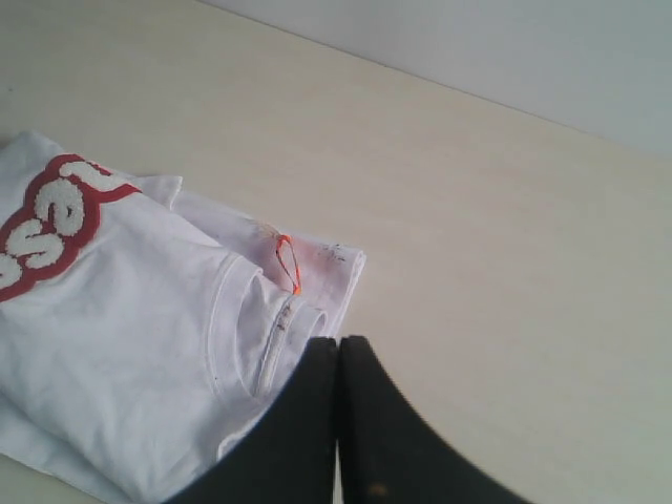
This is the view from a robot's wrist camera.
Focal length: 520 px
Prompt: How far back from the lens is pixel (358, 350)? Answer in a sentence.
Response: The camera is 108 mm from pixel (358, 350).

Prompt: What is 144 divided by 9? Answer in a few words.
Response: 16

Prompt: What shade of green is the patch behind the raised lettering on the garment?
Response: The patch behind the lettering is red, not green.

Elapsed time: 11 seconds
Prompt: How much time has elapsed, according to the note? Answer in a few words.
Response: 11 seconds

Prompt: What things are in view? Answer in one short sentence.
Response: A folded white garment with red-and-white lettering lies on a beige surface, with a dark pointed gripper part at the bottom edge.

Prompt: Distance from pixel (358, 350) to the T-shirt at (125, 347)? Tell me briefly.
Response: Looks like 299 mm.

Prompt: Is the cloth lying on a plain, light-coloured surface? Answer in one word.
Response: Yes

